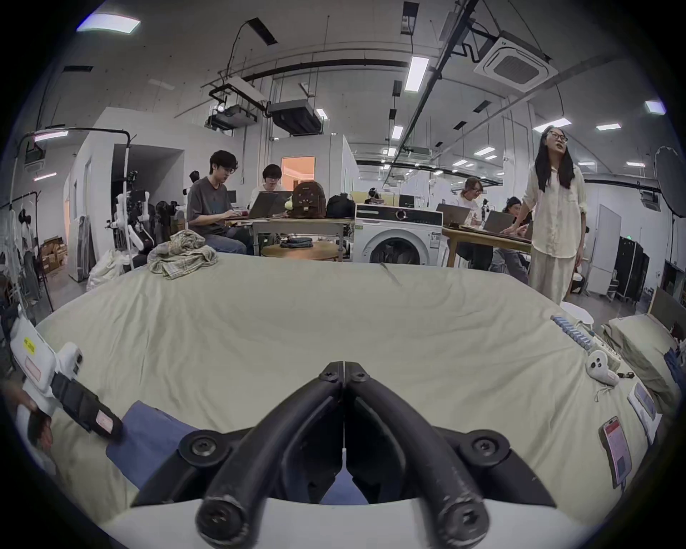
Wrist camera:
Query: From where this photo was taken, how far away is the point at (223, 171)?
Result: Its depth is about 132.5 centimetres.
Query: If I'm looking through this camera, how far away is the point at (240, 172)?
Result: Maybe 506.5 centimetres.
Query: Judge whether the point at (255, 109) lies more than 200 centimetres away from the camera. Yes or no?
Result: yes
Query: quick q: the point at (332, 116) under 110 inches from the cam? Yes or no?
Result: no
